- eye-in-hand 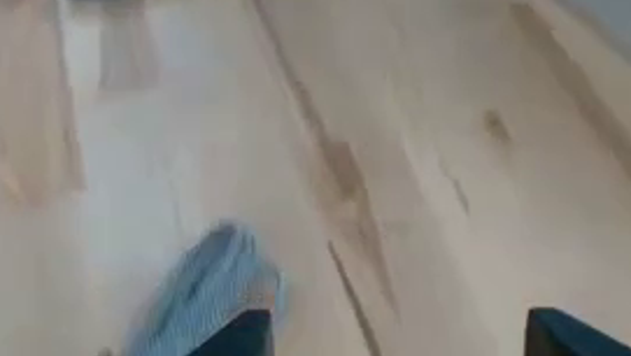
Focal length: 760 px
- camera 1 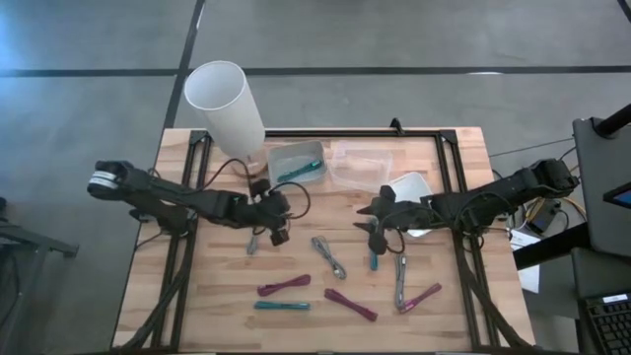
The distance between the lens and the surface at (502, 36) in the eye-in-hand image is 0.352 metres.
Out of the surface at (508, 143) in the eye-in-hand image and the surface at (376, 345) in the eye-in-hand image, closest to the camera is the surface at (376, 345) in the eye-in-hand image.
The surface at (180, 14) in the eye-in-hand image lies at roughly 0.391 metres from the camera.
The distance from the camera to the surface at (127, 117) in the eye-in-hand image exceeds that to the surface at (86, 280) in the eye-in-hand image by 0.054 metres.
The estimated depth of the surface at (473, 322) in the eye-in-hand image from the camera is 0.263 metres.
